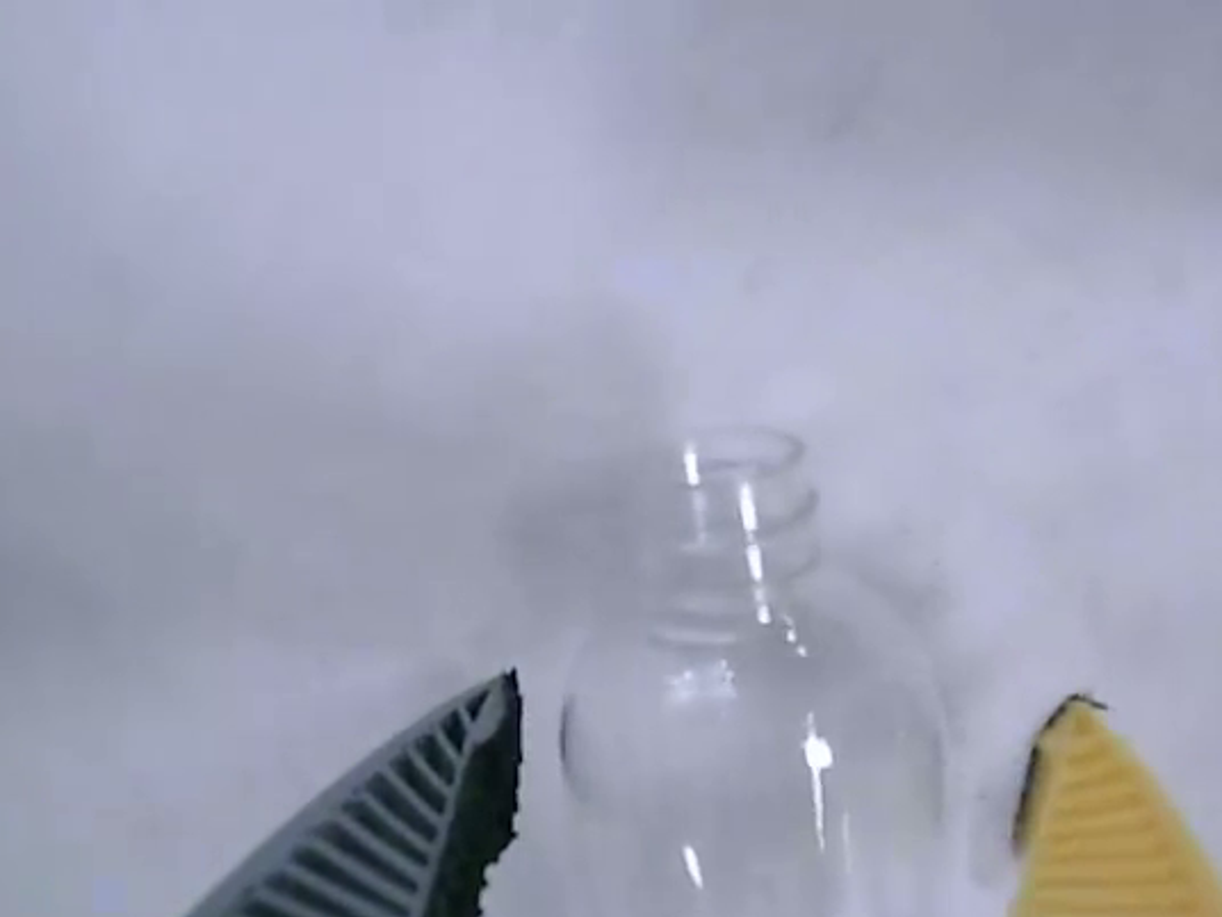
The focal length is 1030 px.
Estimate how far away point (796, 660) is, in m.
0.132
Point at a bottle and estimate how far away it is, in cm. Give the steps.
Location: (751, 724)
Edges: (561, 761), (940, 761)
Size in the image = 940 - 561 = 379 px
Actual size ≈ 5.1 cm
Distance = focal length × actual size / size in the image = 1030 × 5.1 / 379 = 13.9 cm
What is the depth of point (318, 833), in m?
0.097
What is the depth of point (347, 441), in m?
0.124
